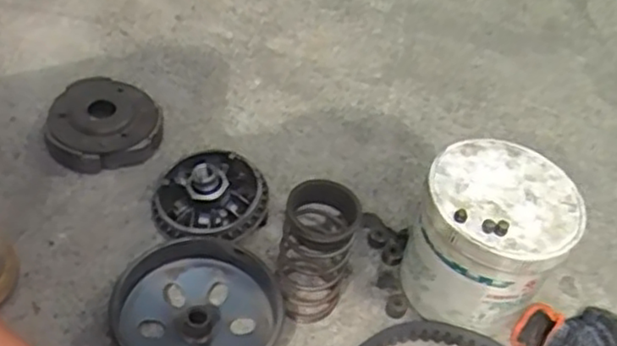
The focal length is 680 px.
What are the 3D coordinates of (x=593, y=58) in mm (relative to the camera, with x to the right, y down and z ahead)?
(354, -142, 857)

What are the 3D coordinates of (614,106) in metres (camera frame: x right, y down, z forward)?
(0.357, -0.078, 0.806)

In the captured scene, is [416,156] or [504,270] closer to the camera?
[504,270]

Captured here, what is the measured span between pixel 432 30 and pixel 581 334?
428 millimetres

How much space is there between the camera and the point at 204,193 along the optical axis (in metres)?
0.602

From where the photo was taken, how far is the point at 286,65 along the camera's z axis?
781 millimetres

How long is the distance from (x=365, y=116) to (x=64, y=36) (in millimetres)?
353

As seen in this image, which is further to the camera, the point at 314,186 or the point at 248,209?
the point at 248,209

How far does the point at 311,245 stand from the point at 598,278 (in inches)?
12.00

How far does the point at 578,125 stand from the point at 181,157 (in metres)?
0.447

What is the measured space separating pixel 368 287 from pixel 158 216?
197 millimetres

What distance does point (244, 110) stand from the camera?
72.5 cm

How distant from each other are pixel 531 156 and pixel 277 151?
0.254 m

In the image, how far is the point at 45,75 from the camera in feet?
2.350

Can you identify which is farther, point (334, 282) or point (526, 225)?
point (334, 282)

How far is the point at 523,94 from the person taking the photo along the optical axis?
0.793 m

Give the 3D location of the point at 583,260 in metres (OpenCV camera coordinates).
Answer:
(0.258, 0.083, 0.651)

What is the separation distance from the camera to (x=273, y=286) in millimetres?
552

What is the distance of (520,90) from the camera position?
0.796 meters

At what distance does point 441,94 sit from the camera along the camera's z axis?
0.780 meters

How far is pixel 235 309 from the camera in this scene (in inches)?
22.40

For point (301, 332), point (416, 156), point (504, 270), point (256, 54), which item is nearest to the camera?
point (504, 270)

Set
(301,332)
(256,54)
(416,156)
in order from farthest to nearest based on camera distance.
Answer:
(256,54)
(416,156)
(301,332)
